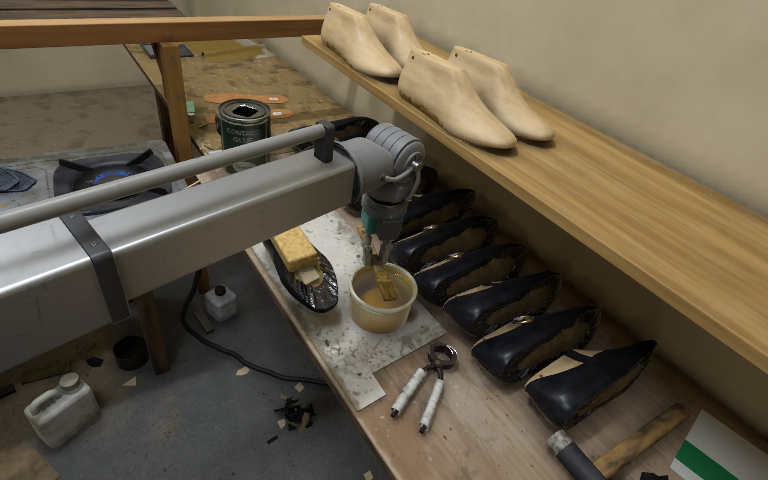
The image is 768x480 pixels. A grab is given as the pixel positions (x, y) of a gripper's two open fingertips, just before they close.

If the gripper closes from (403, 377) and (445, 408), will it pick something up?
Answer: Yes

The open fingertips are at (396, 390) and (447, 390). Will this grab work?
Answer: Yes

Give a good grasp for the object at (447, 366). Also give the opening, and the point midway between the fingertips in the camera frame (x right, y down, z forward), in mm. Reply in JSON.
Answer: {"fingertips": [[406, 374], [447, 397]], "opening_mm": 71, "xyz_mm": [66, 225, 713]}

